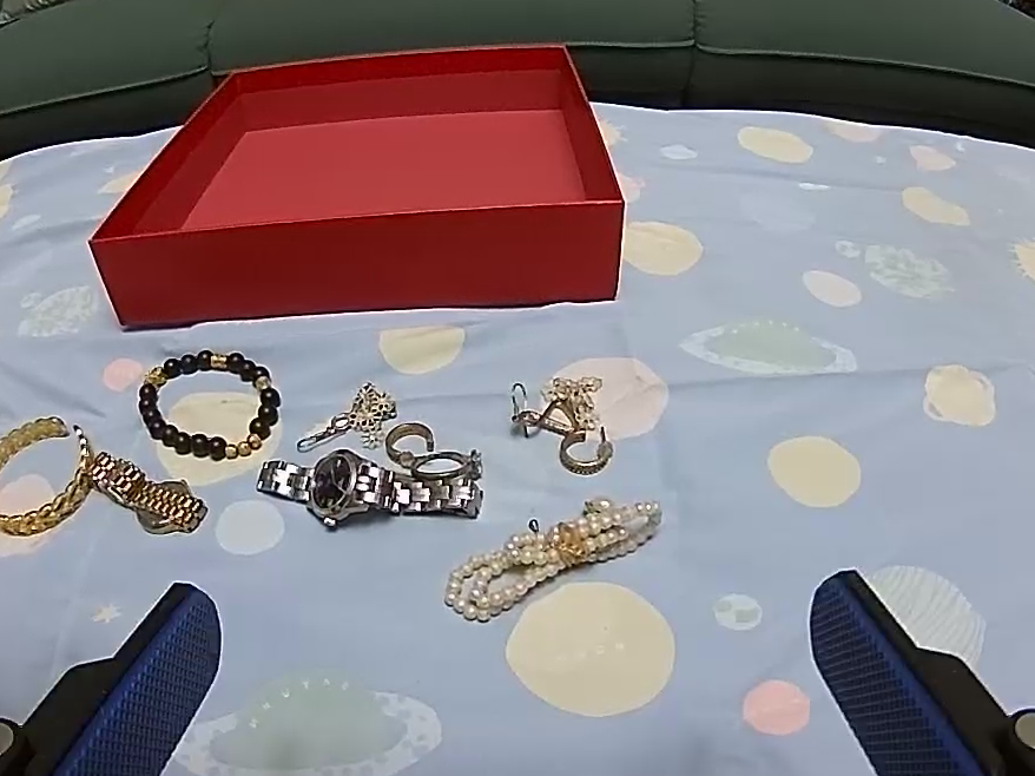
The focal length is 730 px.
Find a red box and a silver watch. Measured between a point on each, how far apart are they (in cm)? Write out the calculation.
Red box: pixel (420, 176), depth: about 42.0 cm
Silver watch: pixel (341, 485), depth: about 22.8 cm
Gap across the image: about 15.2 cm
Depth gap = 42.0 - 22.8 = 19.2 cm
Total distance = sqrt(gap across the image^2 + depth gap^2) = sqrt(15.2^2 + 19.2^2) = 24.5 cm
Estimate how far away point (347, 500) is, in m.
0.224
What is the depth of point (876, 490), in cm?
23.1
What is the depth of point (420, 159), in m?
0.435
